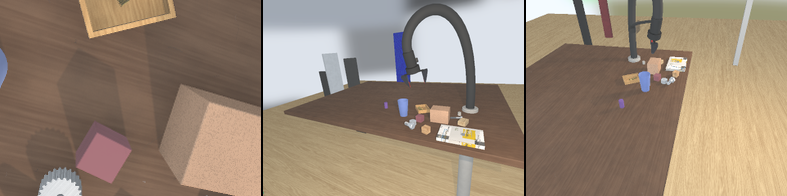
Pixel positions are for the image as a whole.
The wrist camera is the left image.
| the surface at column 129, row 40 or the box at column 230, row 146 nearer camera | the box at column 230, row 146 |
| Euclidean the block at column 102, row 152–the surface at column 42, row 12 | 13 cm |
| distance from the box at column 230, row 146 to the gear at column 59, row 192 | 15 cm |
